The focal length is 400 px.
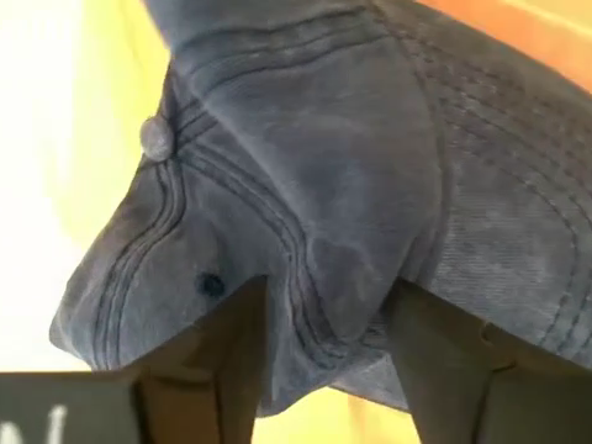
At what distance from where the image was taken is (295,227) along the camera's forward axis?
0.11m

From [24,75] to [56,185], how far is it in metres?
0.05

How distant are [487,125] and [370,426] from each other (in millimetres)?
158

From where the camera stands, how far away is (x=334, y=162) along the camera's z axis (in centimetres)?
10.3

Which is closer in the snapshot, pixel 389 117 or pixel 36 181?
pixel 389 117

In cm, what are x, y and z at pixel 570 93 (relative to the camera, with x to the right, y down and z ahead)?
(7.2, -3.4, 10.5)

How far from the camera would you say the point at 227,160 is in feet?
0.38

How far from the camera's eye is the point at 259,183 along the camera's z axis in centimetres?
11.1

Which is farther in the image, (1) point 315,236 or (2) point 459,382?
(1) point 315,236

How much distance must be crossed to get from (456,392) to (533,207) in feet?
0.20

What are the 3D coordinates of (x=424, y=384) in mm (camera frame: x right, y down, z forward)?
(26, 32, 79)

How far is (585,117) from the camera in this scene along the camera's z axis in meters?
0.10

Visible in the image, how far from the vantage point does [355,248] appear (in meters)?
0.10

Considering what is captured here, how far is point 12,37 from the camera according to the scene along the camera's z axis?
0.17m

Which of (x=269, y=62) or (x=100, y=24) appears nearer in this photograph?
(x=269, y=62)

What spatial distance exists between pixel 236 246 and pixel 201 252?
11 millimetres

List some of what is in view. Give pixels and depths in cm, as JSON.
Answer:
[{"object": "dark blue-grey cap", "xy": [301, 185], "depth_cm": 10.4}, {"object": "stitched brim", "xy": [546, 222], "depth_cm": 10.6}]

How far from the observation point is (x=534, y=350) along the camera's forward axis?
0.06 meters
